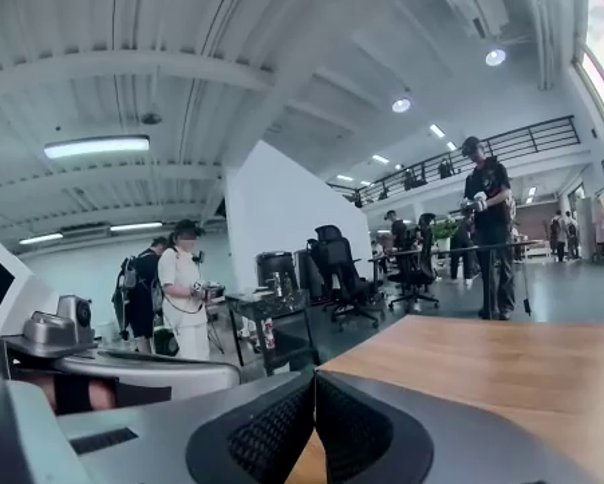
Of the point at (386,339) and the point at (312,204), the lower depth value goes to the point at (386,339).
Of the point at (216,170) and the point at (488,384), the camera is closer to the point at (488,384).
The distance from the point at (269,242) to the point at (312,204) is 1.43 meters.
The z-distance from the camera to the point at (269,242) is 3.30 meters.
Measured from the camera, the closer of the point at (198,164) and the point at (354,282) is the point at (354,282).
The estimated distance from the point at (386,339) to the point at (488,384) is 0.37 meters.
